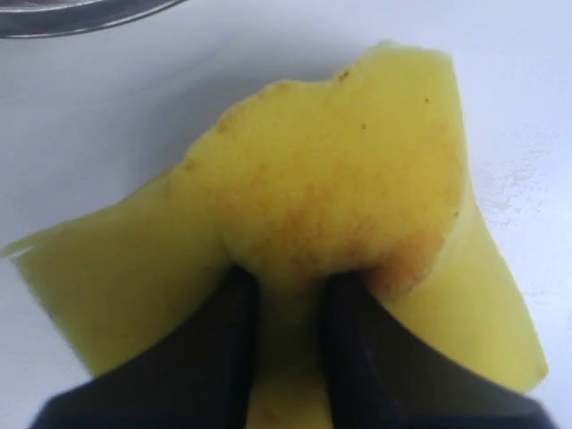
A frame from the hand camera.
Query: Estimate the camera's range to the surface at 454,29. Roughly is fine.
Result: 5 in
Query: Need the farther of the surface at 373,342 and the sponge at 340,179 from the camera.
Result: The sponge at 340,179
Query: From this vantage point, how far off is the surface at 14,43? Roughly is fine.
Result: 6 in
Query: What's farther from the viewpoint: the surface at 350,298 or the surface at 387,239?
Result: The surface at 387,239
Query: Tell me the distance between the camera and the surface at 239,391. Roughly is fine.
Result: 3 in
Query: How far does the camera sit from the surface at 389,178? Roughly is fine.
Result: 5 in
